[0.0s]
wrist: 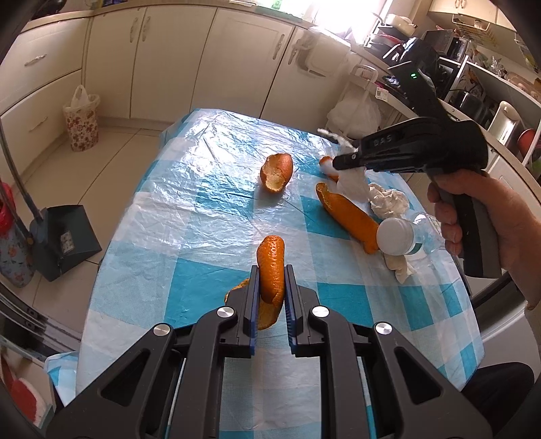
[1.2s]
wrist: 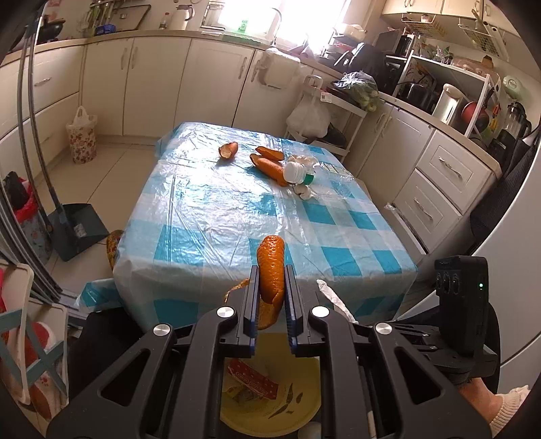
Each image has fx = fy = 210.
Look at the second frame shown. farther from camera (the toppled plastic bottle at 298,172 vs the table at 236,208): The toppled plastic bottle
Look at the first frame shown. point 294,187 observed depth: 24.5 cm
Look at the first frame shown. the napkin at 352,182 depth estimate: 21.6 cm
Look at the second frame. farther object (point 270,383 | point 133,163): Point 133,163
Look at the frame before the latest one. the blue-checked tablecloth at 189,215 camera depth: 16.4 cm
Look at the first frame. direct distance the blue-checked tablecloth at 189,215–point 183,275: 5.5 cm
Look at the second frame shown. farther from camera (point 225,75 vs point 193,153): Point 225,75
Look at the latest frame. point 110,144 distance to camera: 106.5 cm
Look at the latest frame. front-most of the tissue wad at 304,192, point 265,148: The tissue wad at 304,192
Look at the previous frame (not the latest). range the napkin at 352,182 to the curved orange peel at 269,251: 14.5 cm
